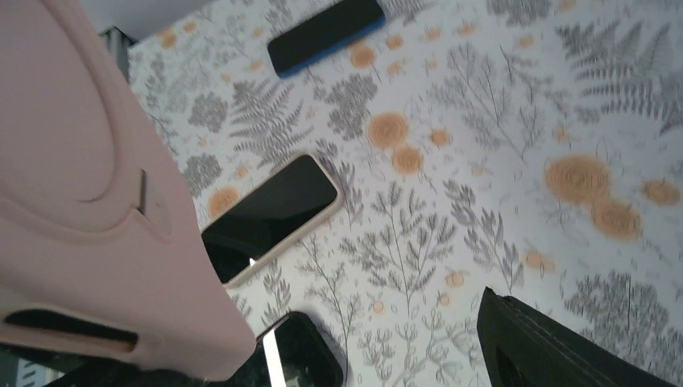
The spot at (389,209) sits 0.323 m from the camera.
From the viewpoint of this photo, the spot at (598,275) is 0.255 m away.
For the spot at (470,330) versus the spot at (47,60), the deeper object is the spot at (470,330).
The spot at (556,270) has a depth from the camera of 0.264 m.
